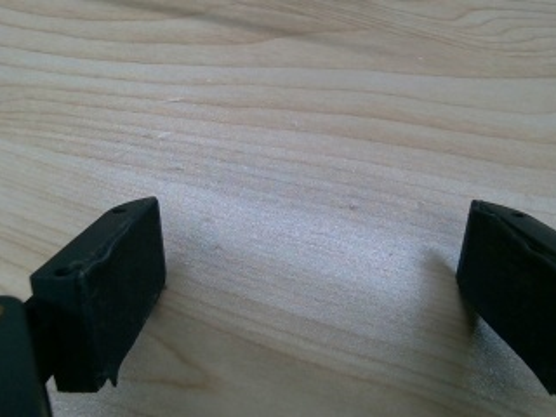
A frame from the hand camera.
[request] Assess if pixel (35,202) is at a larger distance from the camera than pixel (555,237). Return a boolean.
[reply] True
[request] Report the depth value at pixel (364,310). I need it in cm. Tell me briefly.
[reply] 9.8 centimeters, roughly.
[request] Is distance camera to pixel (469,219) smaller than 18 centimeters? Return a boolean.
[reply] True
[request] What's the depth to pixel (251,360) in cm? Tell me briefly.
[reply] Maybe 9.3 centimeters.
[request] Taking depth into account, what's the distance between pixel (516,400) and pixel (251,360) in cm? Answer in a sentence.
[reply] It comes to 6.4 centimeters.
